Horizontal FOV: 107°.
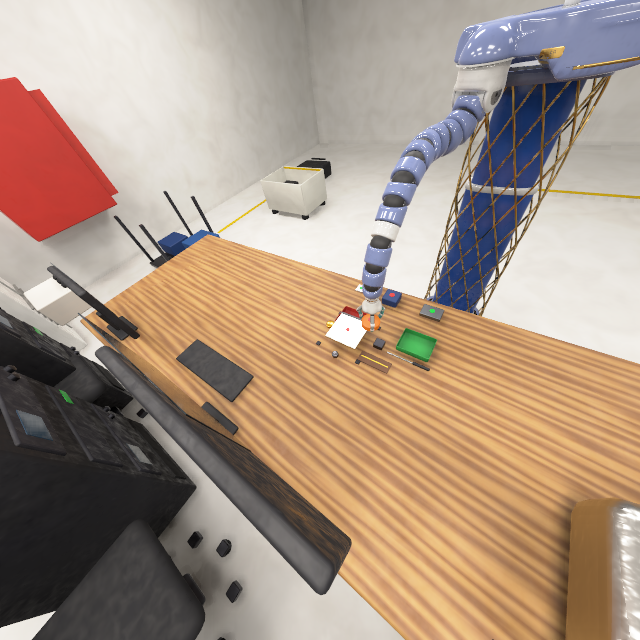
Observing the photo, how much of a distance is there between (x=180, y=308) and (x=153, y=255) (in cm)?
297.0

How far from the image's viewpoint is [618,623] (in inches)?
19.33

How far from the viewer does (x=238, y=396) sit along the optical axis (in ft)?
3.816

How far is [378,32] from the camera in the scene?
4.452 m

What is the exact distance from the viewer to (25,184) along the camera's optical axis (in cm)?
247.3

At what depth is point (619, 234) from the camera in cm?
255.7

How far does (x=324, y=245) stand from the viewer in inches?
129.46

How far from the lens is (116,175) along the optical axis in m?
3.397

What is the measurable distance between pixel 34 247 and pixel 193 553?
4036 mm

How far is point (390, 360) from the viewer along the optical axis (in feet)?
3.813

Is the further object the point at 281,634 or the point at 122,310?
the point at 122,310

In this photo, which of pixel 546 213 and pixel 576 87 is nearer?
pixel 576 87

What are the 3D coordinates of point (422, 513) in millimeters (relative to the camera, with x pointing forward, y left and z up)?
(788, -343, -648)

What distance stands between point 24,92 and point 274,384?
382.3 centimetres

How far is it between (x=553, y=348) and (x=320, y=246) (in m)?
2.712

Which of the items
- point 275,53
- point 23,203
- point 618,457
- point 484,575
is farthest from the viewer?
point 275,53

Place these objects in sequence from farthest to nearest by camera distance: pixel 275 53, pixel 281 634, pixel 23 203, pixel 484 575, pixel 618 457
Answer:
1. pixel 275 53
2. pixel 23 203
3. pixel 281 634
4. pixel 618 457
5. pixel 484 575

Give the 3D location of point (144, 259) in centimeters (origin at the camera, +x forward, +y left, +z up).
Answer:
(382.0, 284.9, 98.2)

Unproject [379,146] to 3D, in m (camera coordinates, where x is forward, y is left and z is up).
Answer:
(5.611, -1.419, 4.137)

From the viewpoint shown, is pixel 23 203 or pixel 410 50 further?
pixel 410 50

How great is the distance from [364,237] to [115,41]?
3985mm

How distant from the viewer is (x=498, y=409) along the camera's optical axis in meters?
0.952

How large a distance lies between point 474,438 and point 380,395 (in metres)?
0.374
